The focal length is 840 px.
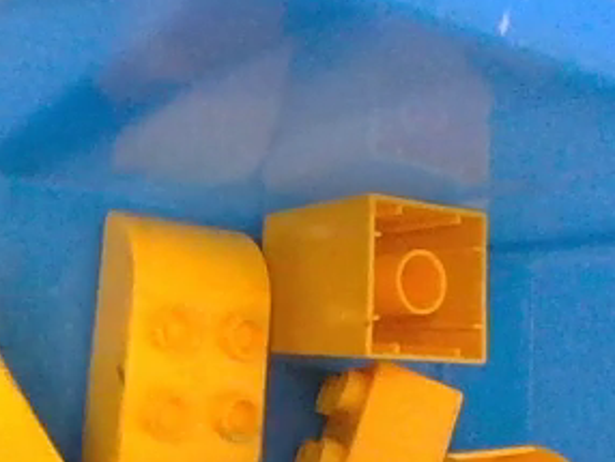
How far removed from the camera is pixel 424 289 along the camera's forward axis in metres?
0.180

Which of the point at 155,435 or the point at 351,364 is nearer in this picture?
the point at 155,435

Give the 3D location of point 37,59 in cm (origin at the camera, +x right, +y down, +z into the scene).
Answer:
(-3.4, -2.2, 10.3)

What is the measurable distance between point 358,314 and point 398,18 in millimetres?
85

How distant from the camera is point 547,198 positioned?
0.181m

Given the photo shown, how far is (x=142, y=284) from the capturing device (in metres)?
0.154

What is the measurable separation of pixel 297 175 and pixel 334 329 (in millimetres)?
33

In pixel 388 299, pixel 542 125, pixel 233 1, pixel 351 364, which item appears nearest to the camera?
pixel 233 1

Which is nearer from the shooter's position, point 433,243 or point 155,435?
point 155,435

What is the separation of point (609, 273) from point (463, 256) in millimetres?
69

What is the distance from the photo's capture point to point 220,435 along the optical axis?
0.162 m

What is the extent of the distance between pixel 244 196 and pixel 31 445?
0.070 meters

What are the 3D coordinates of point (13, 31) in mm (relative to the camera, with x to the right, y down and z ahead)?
(-34, -23, 94)

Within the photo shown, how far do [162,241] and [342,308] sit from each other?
0.039 meters

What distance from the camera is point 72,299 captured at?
173mm

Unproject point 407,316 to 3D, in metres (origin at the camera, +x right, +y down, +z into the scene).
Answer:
(0.021, 0.018, 0.182)

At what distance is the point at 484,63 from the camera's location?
0.105 metres

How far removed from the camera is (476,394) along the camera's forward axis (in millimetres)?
238

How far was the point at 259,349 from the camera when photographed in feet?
0.549

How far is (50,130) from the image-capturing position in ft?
0.440

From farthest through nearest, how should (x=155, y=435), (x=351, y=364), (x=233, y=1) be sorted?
1. (x=351, y=364)
2. (x=155, y=435)
3. (x=233, y=1)

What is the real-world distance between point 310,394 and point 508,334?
0.070 meters

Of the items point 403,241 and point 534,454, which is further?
point 534,454
